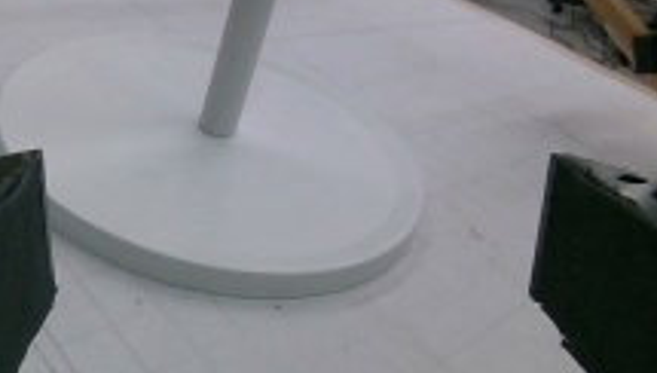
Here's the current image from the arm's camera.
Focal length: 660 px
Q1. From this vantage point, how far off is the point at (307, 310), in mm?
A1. 250 millimetres

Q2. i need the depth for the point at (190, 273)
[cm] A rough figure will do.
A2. 23 centimetres

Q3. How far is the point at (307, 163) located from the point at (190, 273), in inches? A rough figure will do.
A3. 4 inches

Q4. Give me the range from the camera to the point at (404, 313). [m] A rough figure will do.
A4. 0.27 metres

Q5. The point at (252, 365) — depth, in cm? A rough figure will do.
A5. 22 centimetres

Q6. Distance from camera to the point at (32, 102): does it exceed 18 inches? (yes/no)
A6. no

